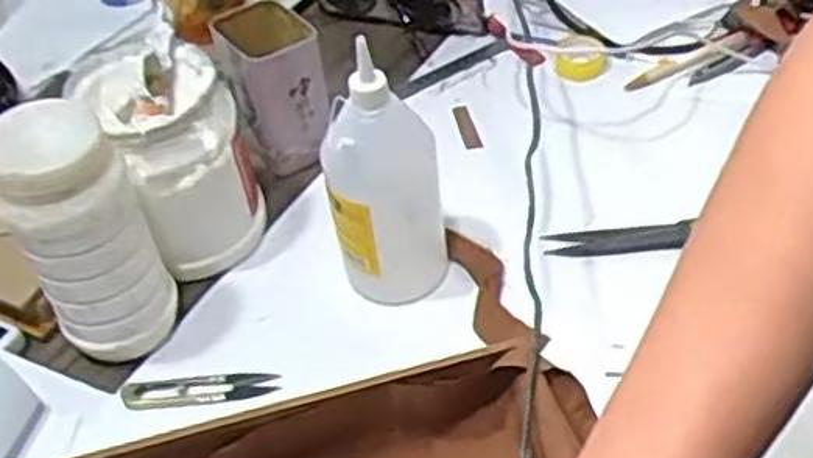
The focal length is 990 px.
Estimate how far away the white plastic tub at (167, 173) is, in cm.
77.8
